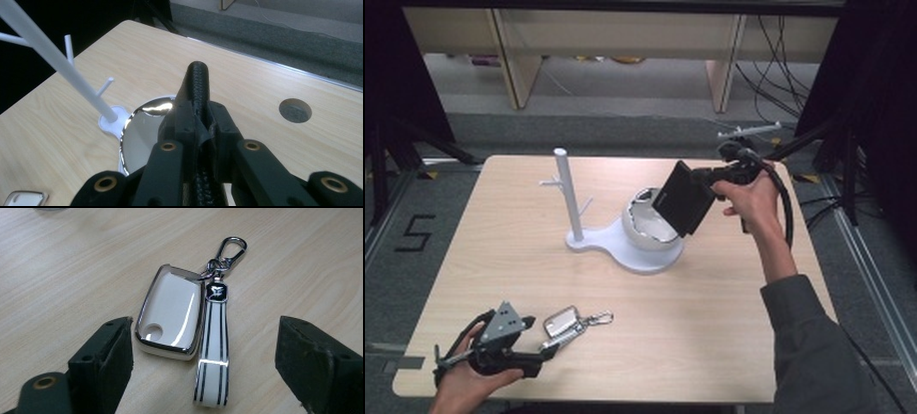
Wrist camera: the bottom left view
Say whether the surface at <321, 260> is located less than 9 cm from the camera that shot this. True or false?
False
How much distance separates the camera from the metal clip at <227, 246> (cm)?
20.5 cm
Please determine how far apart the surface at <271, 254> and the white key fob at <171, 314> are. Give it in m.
0.110 m
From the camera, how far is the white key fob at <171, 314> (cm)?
15.5 cm
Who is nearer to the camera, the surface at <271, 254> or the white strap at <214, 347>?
The white strap at <214, 347>
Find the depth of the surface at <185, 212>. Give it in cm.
22.9 cm
